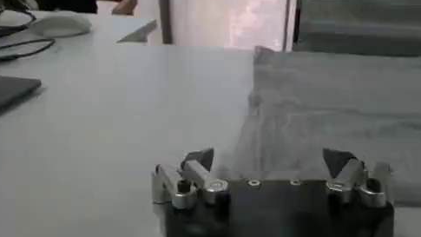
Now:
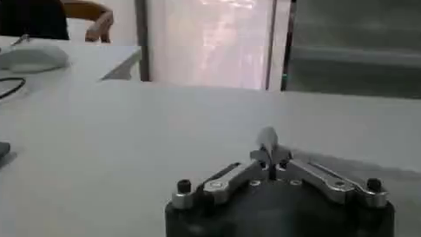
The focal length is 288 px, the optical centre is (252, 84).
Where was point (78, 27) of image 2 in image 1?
[104, 7]
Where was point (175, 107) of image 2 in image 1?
[177, 61]
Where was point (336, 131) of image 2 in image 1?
[316, 80]
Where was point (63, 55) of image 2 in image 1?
[88, 22]
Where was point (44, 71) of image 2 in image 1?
[71, 36]
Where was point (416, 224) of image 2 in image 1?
[362, 143]
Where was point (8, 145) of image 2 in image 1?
[39, 81]
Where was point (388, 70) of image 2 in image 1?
[407, 47]
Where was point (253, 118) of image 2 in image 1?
[243, 70]
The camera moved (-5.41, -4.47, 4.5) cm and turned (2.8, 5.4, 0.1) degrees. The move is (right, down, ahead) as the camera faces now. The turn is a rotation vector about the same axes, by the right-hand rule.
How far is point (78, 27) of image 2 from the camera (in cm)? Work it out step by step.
In image 1: (104, 7)
Lens distortion: small
With the camera's turn undone = (104, 7) rotated by (-2.8, -5.4, -0.1) degrees = (70, 18)
Disparity in y = 18 − 27 = -9 px, too small to triangulate
Depth ≈ 150.7 cm
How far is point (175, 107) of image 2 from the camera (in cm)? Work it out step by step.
In image 1: (177, 61)
Lens distortion: small
With the camera's turn undone = (177, 61) rotated by (-2.8, -5.4, -0.1) degrees = (147, 75)
Disparity in y = 75 − 107 = -32 px
Pixels from centre = 75 − 84 = -9 px
Depth = (focal length × move down − pixels from centre × move ahead) / disparity = (288 × (-4.47) − (-9) × 4.5) / (-32) = (-1287.36 − (-40.5)) / (-32) = -1246.86 / (-32) = 39.0 cm
